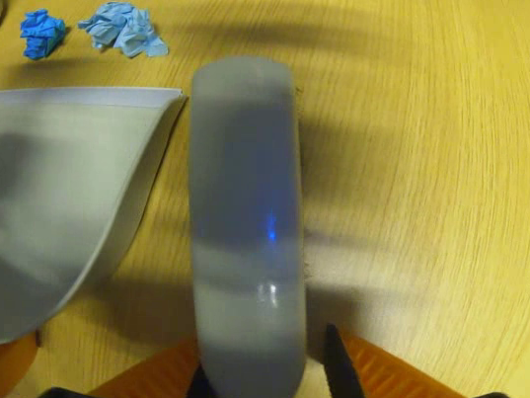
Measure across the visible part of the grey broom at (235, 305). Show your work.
Real size ~ 3.6 cm
Endpoints: (194, 307), (305, 302)
Size in the image = sqrt((305 - 194)**2 + (307 - 302)**2) = 111 px
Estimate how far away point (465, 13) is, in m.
0.15
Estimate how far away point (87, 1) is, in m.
0.16
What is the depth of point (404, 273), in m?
0.13
